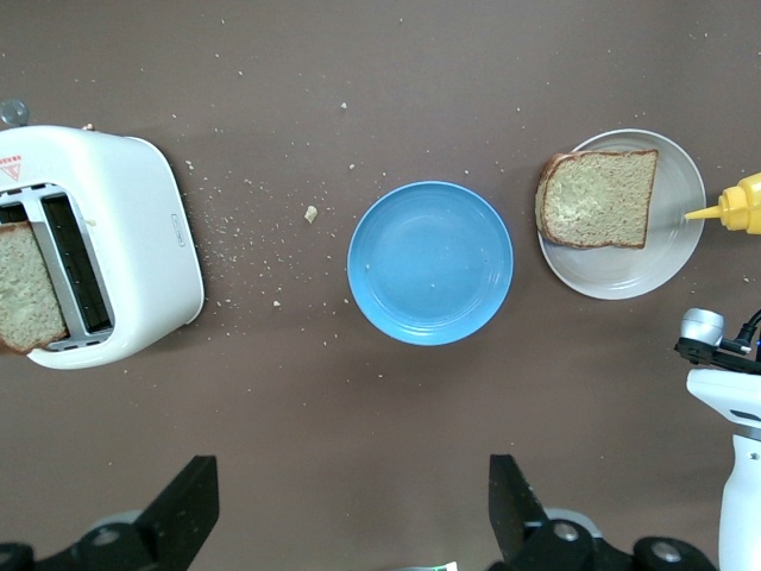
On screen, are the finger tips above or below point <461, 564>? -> Above
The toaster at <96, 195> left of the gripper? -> Yes
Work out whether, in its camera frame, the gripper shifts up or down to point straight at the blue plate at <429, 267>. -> up
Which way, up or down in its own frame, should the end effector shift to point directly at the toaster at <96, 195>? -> up
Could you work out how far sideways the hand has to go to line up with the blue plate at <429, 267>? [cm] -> 6.5 to the right
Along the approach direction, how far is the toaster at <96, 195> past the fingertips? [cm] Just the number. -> 25.0
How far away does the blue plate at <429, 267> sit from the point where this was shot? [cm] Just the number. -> 56.8
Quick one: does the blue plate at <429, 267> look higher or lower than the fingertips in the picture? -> Higher
